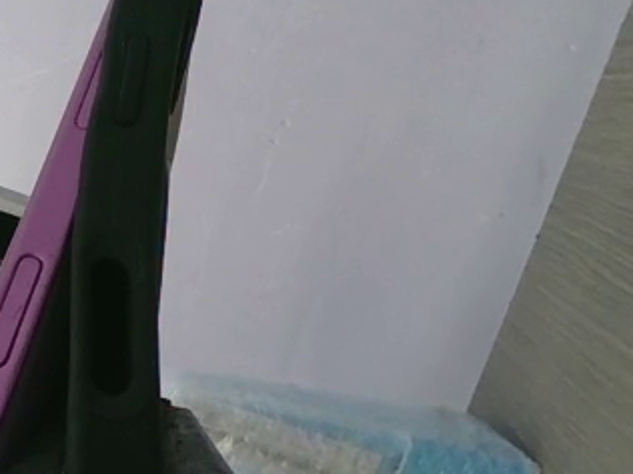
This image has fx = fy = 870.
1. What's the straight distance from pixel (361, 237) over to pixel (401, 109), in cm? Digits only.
9.4
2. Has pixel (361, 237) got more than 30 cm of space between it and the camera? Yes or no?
Yes
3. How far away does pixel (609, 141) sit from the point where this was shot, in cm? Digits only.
53.5
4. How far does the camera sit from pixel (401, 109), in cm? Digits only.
64.5
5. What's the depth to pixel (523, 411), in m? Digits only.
0.530
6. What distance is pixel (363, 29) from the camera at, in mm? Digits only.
631
